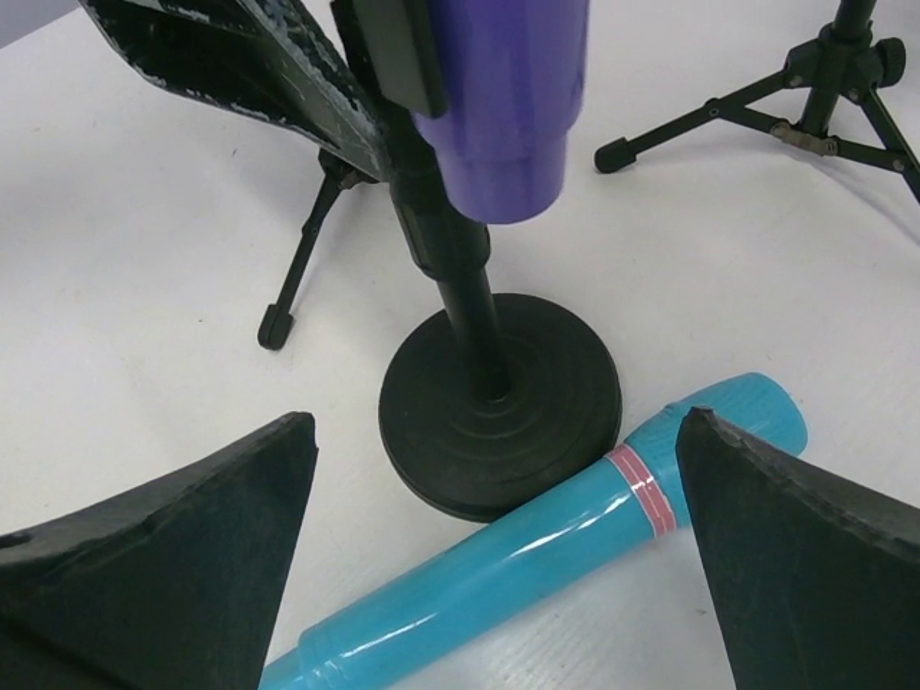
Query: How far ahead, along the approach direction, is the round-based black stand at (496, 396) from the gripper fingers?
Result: 76 mm more.
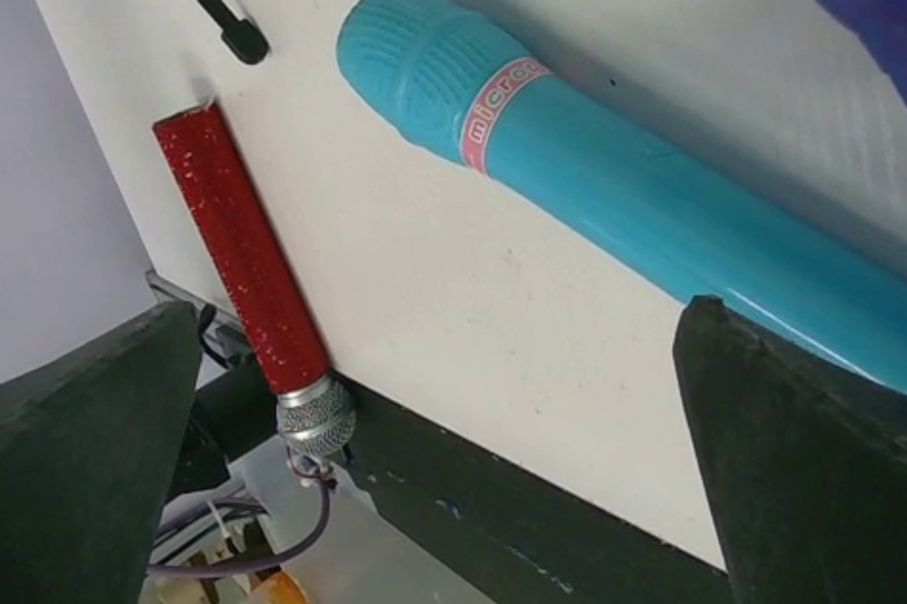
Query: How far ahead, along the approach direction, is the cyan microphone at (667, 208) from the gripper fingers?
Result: 51 mm more.
